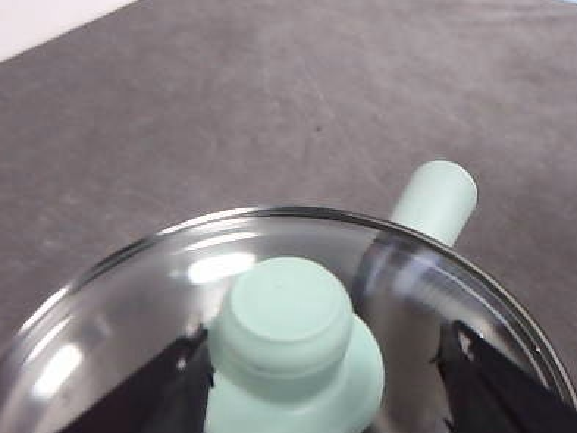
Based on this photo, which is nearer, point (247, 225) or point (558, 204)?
point (247, 225)

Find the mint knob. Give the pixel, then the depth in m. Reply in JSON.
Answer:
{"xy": [288, 354], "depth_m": 0.149}

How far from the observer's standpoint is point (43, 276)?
1.360 ft

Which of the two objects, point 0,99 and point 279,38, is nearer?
point 0,99

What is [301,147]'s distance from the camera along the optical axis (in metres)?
0.514

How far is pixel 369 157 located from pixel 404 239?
28.5 cm

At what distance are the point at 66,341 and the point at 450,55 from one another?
20.20 inches

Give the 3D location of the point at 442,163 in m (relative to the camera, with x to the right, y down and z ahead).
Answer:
(0.071, -0.024, 0.301)

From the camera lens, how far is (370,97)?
566 millimetres

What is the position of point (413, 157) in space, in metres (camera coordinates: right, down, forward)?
(0.095, -0.045, 0.503)

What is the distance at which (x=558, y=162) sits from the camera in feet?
1.631

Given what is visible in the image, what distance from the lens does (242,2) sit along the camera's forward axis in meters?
0.707

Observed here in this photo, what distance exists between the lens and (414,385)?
0.663 feet

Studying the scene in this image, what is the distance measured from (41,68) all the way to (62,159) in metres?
0.141

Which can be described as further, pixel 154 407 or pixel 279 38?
pixel 279 38

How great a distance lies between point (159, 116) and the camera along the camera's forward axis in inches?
21.40

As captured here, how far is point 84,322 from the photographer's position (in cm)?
20.3

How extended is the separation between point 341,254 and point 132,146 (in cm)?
32.5
